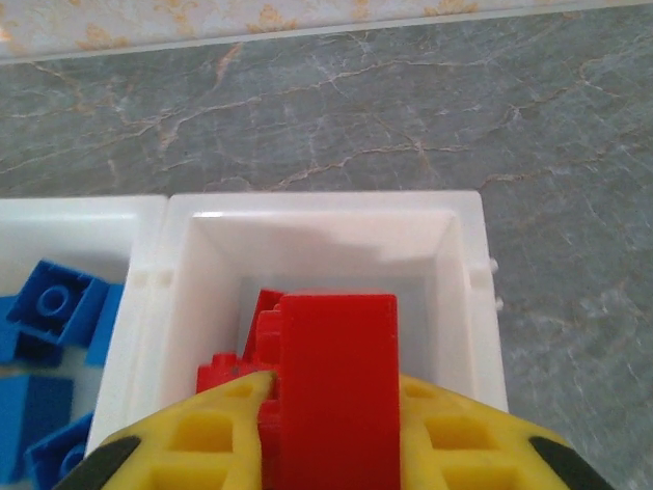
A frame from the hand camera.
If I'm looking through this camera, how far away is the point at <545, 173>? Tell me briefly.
9.4 inches, roughly.

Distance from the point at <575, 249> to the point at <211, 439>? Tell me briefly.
Somewhere around 8.6 inches.

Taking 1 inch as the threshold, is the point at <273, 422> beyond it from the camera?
yes

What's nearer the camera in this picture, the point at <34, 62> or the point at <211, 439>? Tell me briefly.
Closer: the point at <211, 439>

